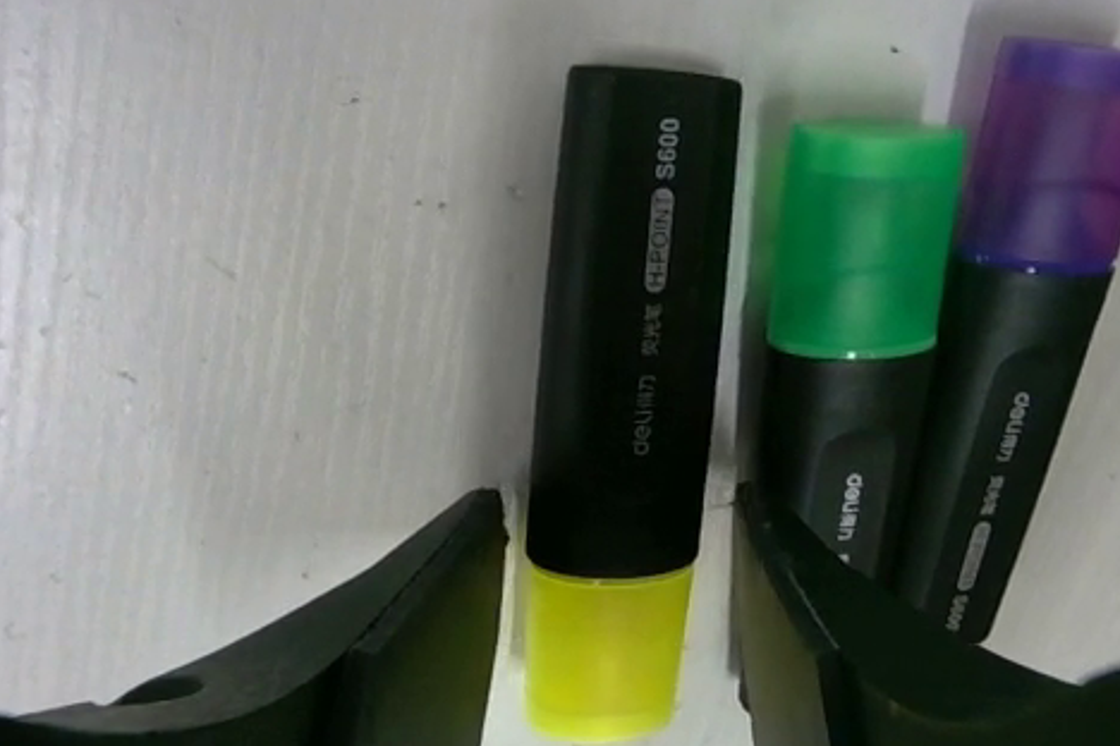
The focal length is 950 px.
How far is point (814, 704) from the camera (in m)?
0.07
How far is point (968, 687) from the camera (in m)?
0.07
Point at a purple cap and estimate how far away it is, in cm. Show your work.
Location: (1068, 115)
Edge pixels: (1032, 268), (1087, 46)
Size in pixels = √((1087 - 1032)² + (268 - 46)²) = 229 px
Actual size ≈ 3.1 cm
Depth = focal length × actual size / size in pixels = 950 × 3.1 / 229 = 12.9 cm
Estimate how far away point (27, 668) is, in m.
0.14
